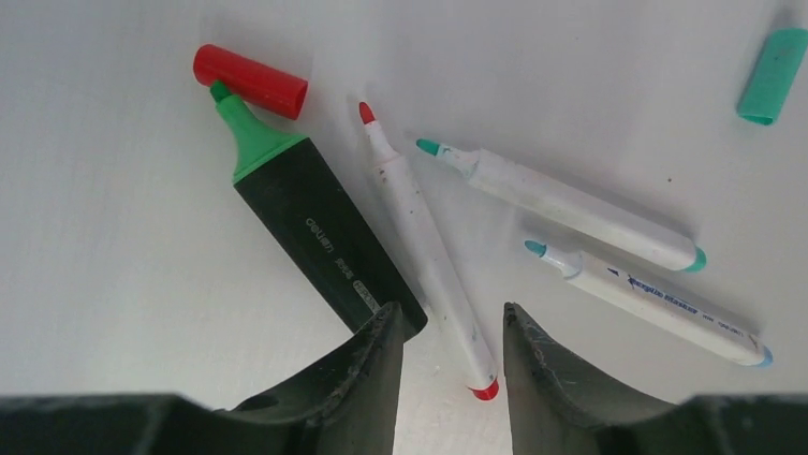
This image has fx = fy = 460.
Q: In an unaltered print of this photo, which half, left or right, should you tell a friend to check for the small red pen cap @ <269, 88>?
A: left
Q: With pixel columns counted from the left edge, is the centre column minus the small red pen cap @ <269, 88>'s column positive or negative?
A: positive
